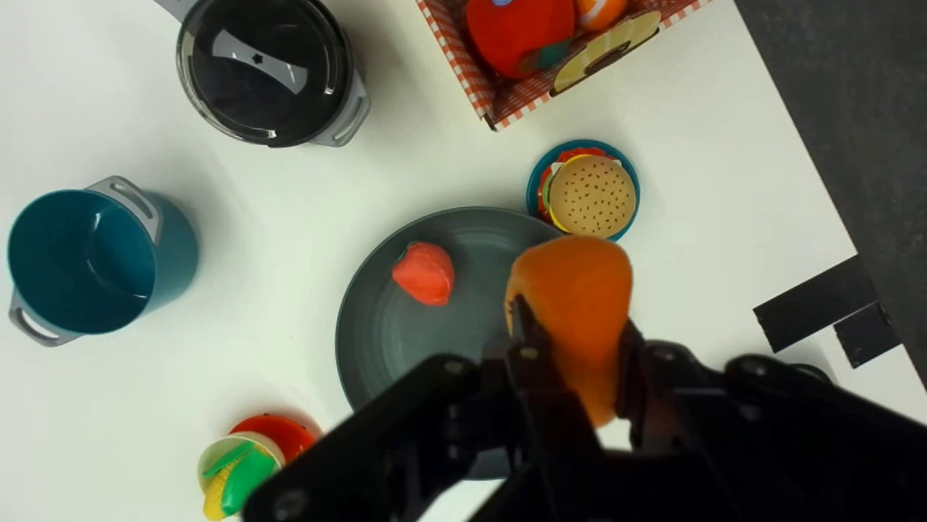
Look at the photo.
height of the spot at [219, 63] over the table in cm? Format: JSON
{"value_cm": 9.7}
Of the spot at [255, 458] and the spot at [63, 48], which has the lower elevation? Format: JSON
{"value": "spot at [63, 48]"}
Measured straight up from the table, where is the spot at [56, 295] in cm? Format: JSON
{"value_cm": 6.4}
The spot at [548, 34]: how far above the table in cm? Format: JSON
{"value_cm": 7.6}
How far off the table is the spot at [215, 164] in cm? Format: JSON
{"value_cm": 0.0}
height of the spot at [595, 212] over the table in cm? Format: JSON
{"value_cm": 6.3}
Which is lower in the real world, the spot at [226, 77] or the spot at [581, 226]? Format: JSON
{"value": "spot at [581, 226]"}
